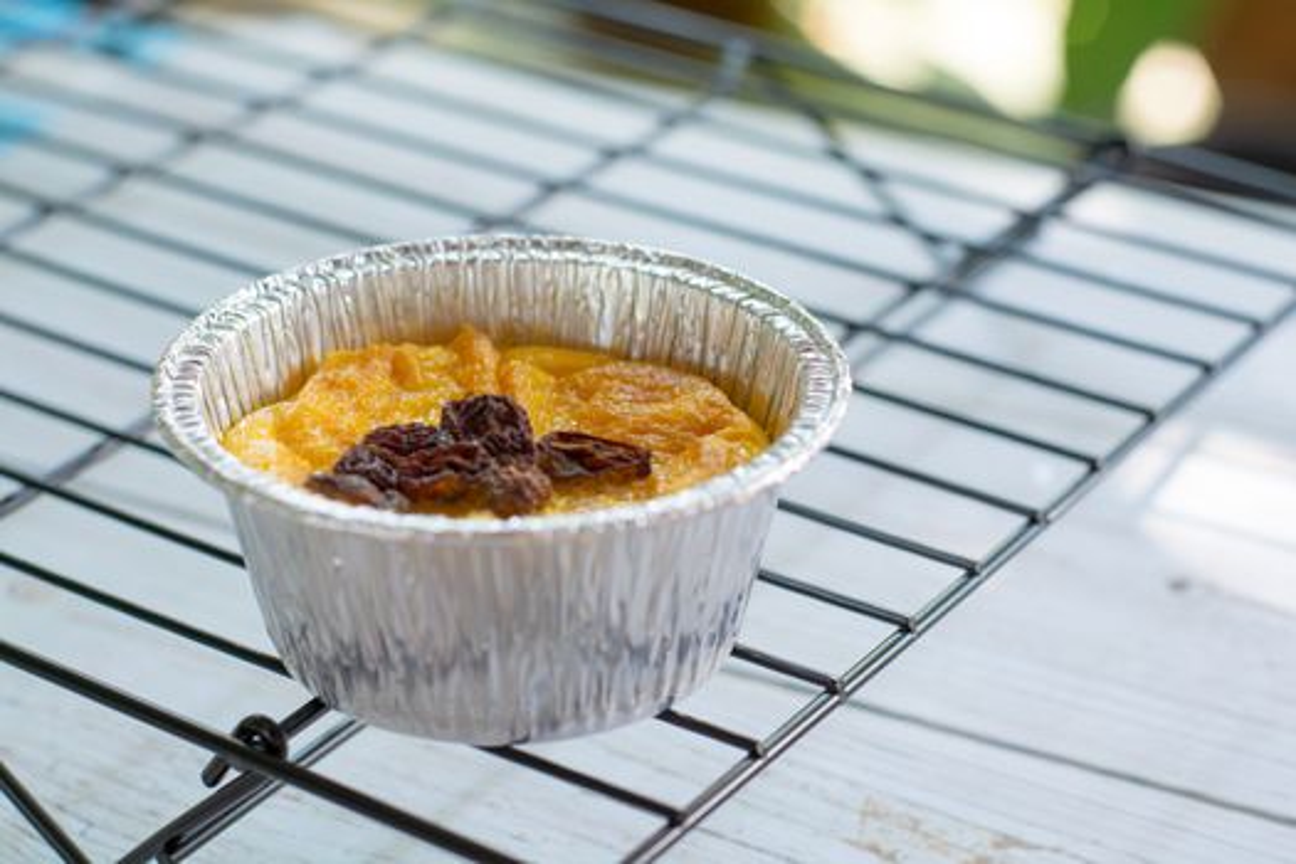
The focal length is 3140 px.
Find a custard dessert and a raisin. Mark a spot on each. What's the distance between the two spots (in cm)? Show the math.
Custard dessert: at (494, 430), depth ≈ 35.3 cm
Raisin: at (591, 457), depth ≈ 35.1 cm
Offset in the image plane ≈ 1.1 cm
Depth offset = 35.3 − 35.1 = 0.2 cm
Total distance = √(offset in the image plane² + depth offset²) = √(1.1² + 0.2²) = 1.1 cm
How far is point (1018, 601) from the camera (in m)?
0.432
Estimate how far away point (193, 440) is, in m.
0.343
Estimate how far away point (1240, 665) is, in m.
0.421
